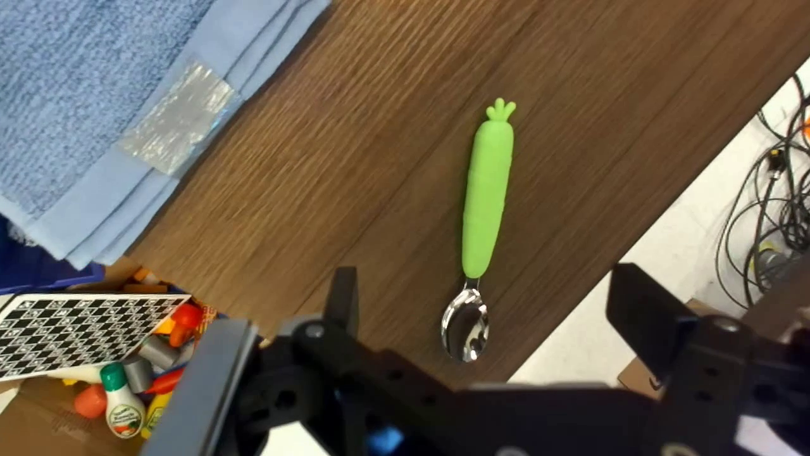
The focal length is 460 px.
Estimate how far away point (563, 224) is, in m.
0.276
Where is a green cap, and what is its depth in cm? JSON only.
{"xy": [114, 375], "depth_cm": 81.9}
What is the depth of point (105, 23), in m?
0.182
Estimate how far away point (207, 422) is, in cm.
8.1
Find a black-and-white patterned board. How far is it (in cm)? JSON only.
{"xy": [66, 330], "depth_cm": 67.6}
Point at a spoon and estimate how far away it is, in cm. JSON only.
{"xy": [465, 318], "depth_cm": 28.0}
